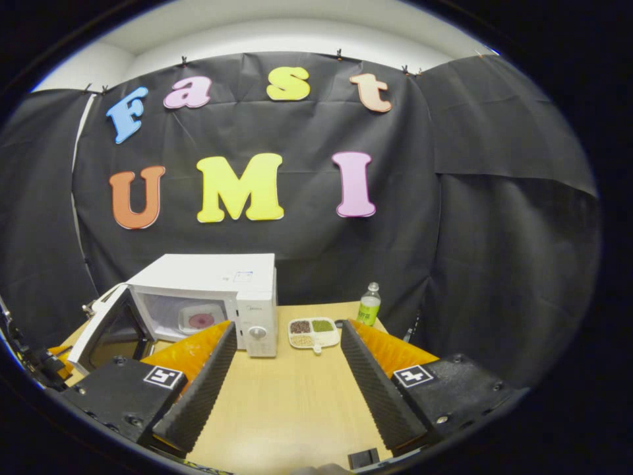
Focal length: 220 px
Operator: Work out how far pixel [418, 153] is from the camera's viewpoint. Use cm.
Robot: 83.0
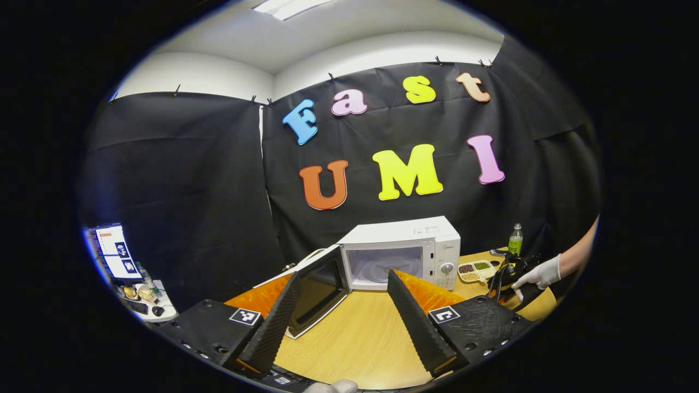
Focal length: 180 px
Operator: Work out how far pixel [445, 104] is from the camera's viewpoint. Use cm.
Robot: 71.5
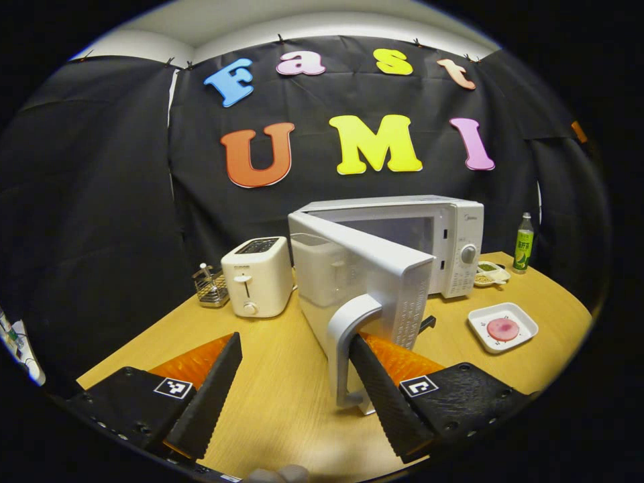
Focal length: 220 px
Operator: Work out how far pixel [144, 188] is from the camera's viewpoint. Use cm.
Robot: 59.4
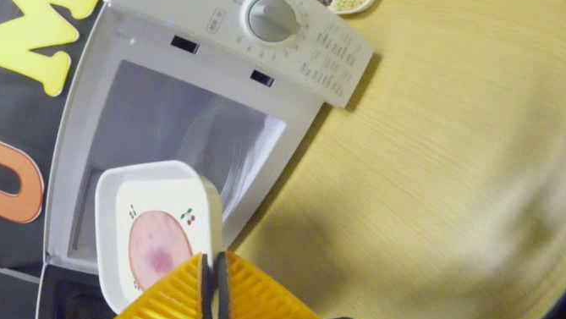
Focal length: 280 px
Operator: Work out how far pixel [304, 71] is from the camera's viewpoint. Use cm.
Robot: 21.7
